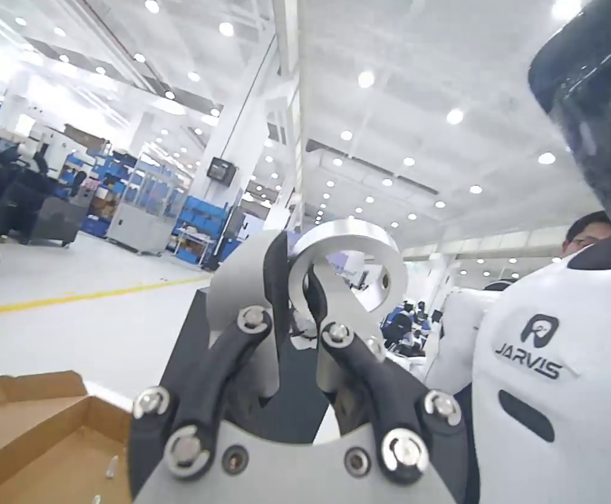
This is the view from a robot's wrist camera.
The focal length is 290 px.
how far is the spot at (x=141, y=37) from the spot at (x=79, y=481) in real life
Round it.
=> 748 cm
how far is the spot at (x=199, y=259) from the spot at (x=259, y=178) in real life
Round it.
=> 279 cm
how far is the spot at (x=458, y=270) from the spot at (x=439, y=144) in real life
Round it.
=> 375 cm
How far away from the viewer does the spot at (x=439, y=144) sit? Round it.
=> 560 cm
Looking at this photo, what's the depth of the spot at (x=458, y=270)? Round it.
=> 786 cm
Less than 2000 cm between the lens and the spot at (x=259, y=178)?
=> yep
